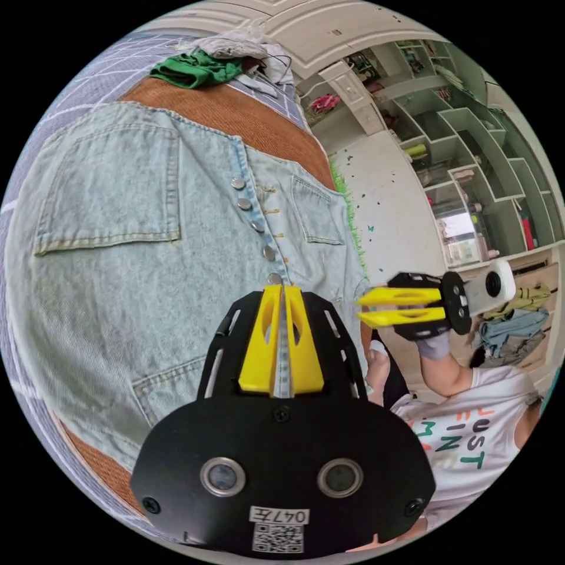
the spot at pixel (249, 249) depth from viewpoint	252 millimetres.
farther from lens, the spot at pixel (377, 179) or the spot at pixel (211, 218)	The spot at pixel (377, 179).
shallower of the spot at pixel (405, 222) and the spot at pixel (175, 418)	The spot at pixel (175, 418).
